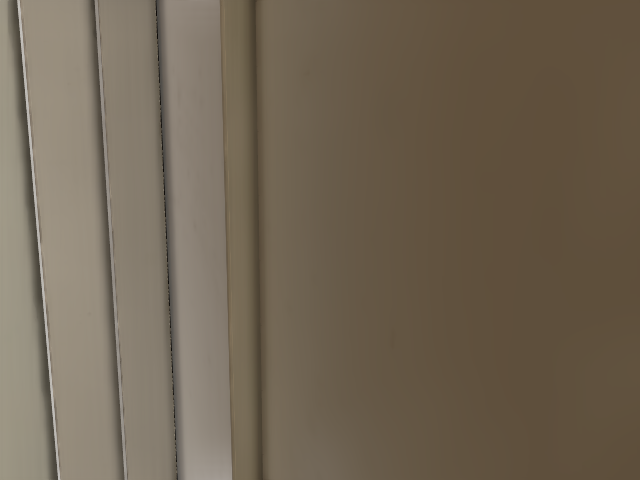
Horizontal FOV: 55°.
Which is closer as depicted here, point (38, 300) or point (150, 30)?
point (150, 30)

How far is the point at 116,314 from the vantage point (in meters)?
0.330

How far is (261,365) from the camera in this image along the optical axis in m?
0.264

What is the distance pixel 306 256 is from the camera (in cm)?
21.4

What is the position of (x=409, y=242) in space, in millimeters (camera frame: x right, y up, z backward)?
(23, -1, -158)

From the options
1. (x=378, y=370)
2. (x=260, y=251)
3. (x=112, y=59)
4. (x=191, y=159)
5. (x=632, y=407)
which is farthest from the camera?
(x=112, y=59)

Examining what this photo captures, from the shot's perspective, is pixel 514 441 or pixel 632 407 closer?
pixel 632 407

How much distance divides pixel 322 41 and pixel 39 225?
0.198m

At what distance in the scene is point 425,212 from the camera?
0.496ft

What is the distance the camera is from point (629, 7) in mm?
99

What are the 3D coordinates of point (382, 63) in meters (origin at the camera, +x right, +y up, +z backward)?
(0.017, 0.047, -0.162)

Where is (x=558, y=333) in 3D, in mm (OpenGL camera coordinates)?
(46, -18, -117)

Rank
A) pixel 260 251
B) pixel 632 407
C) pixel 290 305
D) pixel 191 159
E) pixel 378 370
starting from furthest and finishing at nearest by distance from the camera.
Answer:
pixel 191 159 > pixel 260 251 > pixel 290 305 > pixel 378 370 > pixel 632 407

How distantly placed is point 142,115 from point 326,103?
0.515 feet

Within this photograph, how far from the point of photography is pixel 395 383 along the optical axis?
0.558 feet

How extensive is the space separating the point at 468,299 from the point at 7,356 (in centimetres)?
30.0

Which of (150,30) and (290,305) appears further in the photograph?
(150,30)

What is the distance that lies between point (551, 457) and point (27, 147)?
0.309 meters

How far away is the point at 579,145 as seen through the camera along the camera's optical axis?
0.109 meters

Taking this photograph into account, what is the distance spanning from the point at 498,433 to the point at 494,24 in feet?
0.286

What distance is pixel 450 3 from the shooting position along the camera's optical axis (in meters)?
0.137

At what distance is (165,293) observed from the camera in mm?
338

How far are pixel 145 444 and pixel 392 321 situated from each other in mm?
234
